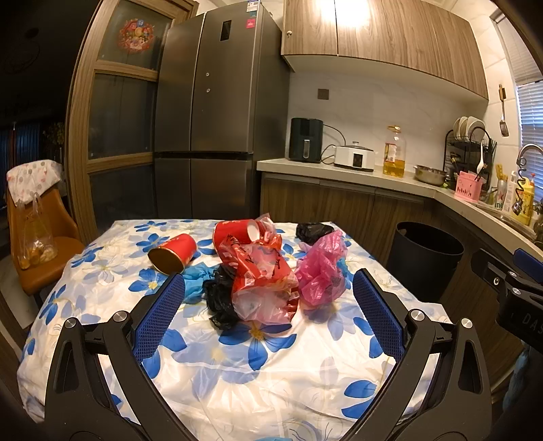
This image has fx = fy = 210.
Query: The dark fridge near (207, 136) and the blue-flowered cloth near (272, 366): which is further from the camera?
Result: I'd go with the dark fridge.
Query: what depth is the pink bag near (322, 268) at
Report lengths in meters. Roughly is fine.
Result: Depth: 0.28 m.
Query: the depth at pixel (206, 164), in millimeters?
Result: Maybe 1056 mm.
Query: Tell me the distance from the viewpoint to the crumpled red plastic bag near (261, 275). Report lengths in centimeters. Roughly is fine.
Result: Roughly 24 cm.
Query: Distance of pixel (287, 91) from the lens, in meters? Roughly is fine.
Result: The depth is 1.36 m.
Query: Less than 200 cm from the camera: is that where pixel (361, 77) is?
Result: yes
